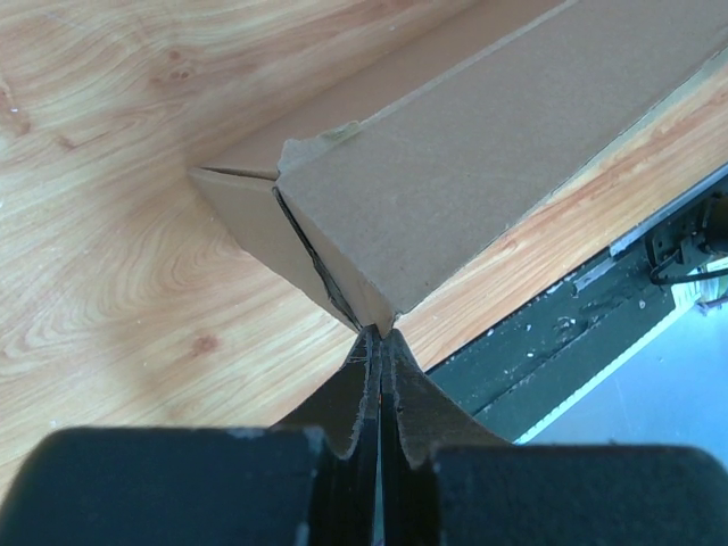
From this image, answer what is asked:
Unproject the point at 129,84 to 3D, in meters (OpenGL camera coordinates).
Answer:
(-0.132, 0.106, -0.282)

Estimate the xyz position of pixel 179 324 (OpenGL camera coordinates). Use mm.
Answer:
(-117, -33, -317)

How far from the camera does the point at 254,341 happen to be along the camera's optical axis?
13.37 inches

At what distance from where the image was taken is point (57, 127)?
0.272 metres

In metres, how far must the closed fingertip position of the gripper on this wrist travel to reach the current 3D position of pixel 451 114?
0.073

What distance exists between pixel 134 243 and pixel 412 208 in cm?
22.1

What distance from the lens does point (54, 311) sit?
0.941 feet

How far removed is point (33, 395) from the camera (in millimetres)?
290

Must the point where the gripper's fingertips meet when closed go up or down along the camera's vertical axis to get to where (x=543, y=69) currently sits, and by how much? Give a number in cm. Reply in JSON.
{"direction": "up", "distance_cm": 8.6}

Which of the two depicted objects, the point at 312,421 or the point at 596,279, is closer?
the point at 312,421

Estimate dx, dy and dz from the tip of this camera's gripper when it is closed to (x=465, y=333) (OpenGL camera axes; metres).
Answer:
(0.082, -0.033, -0.267)

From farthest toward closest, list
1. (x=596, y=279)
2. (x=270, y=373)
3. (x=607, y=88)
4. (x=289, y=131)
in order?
1. (x=596, y=279)
2. (x=270, y=373)
3. (x=289, y=131)
4. (x=607, y=88)

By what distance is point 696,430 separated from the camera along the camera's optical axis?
594 millimetres

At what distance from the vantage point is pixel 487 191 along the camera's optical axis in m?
0.136

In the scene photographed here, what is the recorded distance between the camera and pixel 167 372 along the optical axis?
0.319 meters

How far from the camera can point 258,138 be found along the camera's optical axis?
0.295 metres

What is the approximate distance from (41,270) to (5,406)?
8.1 cm

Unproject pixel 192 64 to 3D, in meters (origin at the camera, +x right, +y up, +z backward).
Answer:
(-0.101, 0.123, -0.294)

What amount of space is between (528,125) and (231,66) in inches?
8.59

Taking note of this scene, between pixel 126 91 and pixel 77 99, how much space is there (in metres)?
0.025

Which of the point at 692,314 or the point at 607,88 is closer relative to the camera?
the point at 607,88

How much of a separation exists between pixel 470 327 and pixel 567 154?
289mm

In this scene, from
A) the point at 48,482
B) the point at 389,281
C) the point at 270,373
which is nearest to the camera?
the point at 48,482

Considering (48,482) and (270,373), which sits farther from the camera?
(270,373)

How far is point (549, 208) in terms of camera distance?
43.0 cm

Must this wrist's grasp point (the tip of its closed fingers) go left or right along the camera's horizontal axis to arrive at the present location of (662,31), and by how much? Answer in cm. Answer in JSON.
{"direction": "right", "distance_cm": 9.8}

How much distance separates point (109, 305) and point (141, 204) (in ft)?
0.208
